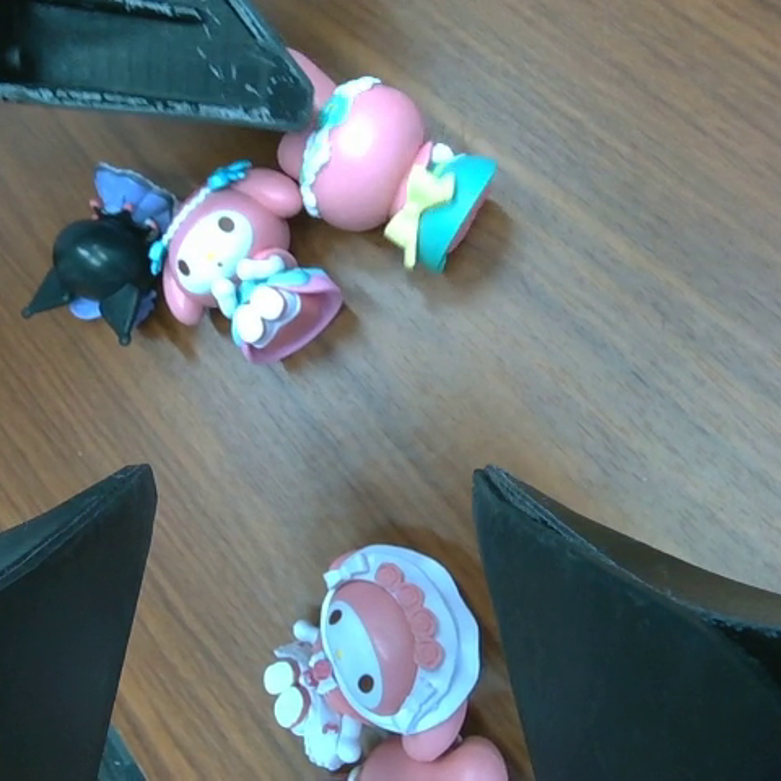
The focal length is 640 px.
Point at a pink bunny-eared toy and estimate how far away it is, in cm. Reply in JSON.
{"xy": [388, 663], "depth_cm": 16.6}
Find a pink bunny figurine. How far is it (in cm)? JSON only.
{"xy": [365, 166], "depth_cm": 18.3}
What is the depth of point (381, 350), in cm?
21.3
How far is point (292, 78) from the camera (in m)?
0.168
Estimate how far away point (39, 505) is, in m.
0.255
